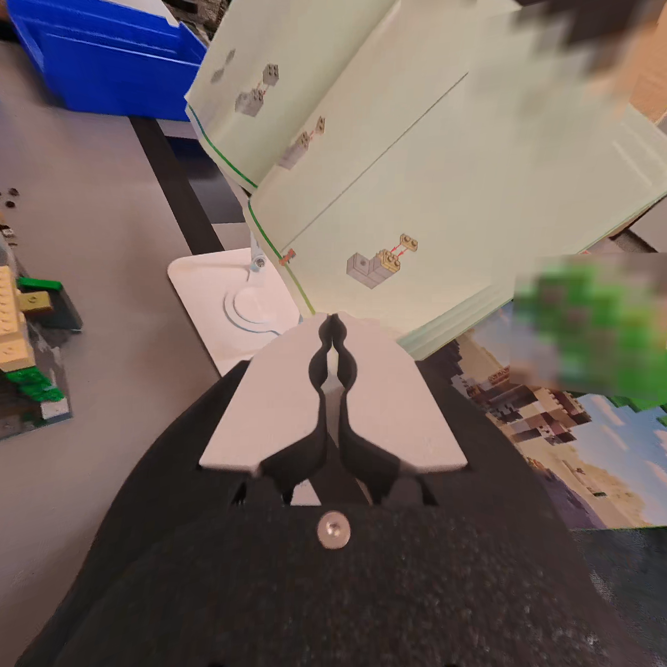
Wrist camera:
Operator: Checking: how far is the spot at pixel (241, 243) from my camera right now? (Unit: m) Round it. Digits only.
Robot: 0.46
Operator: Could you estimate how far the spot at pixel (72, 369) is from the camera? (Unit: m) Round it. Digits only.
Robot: 0.28
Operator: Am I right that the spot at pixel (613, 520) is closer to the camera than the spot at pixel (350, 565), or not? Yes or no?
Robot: no
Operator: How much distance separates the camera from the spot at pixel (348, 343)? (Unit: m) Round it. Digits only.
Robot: 0.10
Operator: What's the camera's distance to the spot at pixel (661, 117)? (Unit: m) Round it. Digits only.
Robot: 0.12
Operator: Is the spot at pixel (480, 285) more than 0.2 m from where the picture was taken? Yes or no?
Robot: no
